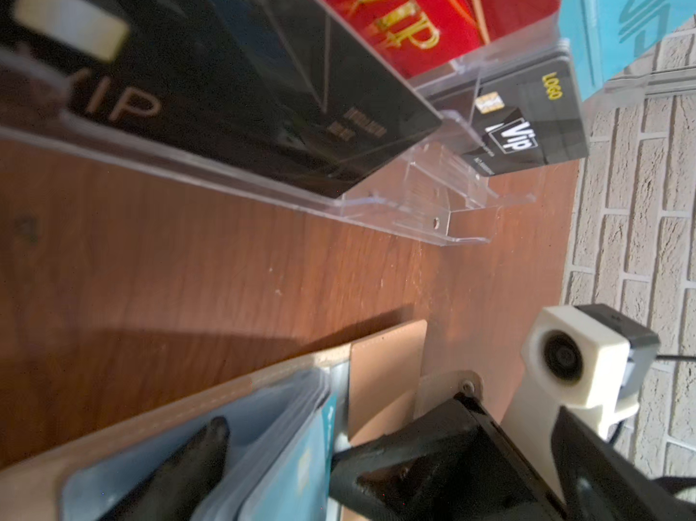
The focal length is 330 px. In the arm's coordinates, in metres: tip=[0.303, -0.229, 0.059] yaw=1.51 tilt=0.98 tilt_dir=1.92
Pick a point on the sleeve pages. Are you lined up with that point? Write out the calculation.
Sleeve pages: at (112, 473)
Going straight down, the gripper lands at: (306, 388)
Gap right in the picture: about -0.051 m
Gap up in the picture: about 0.001 m
Picture right, in the arm's axes = (cos(yaw), sin(yaw)) = (cos(1.51), sin(1.51)) = (0.061, 0.998)
Picture up, in the arm's axes = (-sin(yaw), cos(yaw)) = (-0.998, 0.061)
Move = gap right * picture right + gap up * picture up = -0.051 * (0.061, 0.998) + 0.001 * (-0.998, 0.061) = (-0.004, -0.051) m
Goal = tip + move = (0.303, -0.229) + (-0.004, -0.051) = (0.299, -0.280) m
Distance to move = sqrt((-0.004)^2 + (-0.051)^2) = 0.051 m
Lined up (within 0.02 m)? 0.051 >= 0.02, so no
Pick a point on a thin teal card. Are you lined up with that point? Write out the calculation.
Thin teal card: at (312, 453)
Going straight down, the gripper lands at: (306, 388)
Gap right in the picture: about -0.003 m
Gap up in the picture: about -0.019 m
Picture right, in the arm's axes = (cos(yaw), sin(yaw)) = (cos(1.51), sin(1.51)) = (0.061, 0.998)
Picture up, in the arm's axes = (-sin(yaw), cos(yaw)) = (-0.998, 0.061)
Move = gap right * picture right + gap up * picture up = -0.003 * (0.061, 0.998) + (-0.019) * (-0.998, 0.061) = (0.019, -0.004) m
Goal = tip + move = (0.303, -0.229) + (0.019, -0.004) = (0.322, -0.233) m
Distance to move = sqrt(0.019^2 + (-0.004)^2) = 0.019 m
Lined up (within 0.02 m)? 0.019 < 0.02, so yes
